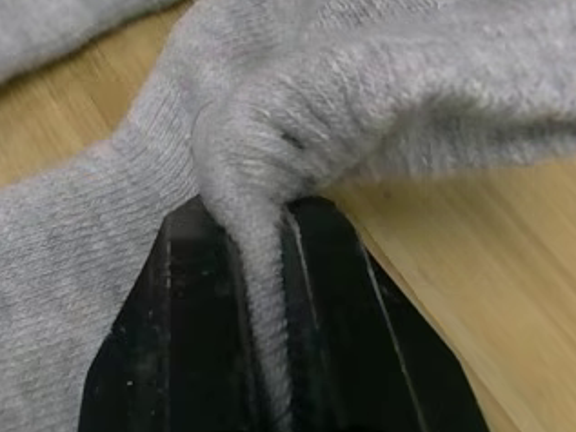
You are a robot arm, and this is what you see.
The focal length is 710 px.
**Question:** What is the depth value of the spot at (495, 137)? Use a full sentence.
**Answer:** In this image, the depth of the spot at (495, 137) is roughly 3.7 inches.

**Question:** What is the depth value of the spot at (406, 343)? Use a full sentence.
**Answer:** In this image, the depth of the spot at (406, 343) is roughly 2.8 inches.

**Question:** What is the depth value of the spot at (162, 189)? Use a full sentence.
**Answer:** In this image, the depth of the spot at (162, 189) is roughly 4.1 inches.

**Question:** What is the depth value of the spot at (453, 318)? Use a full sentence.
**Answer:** In this image, the depth of the spot at (453, 318) is roughly 5.6 inches.

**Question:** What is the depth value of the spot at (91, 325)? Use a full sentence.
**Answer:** In this image, the depth of the spot at (91, 325) is roughly 3.8 inches.

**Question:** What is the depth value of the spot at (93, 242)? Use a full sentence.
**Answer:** In this image, the depth of the spot at (93, 242) is roughly 3.9 inches.

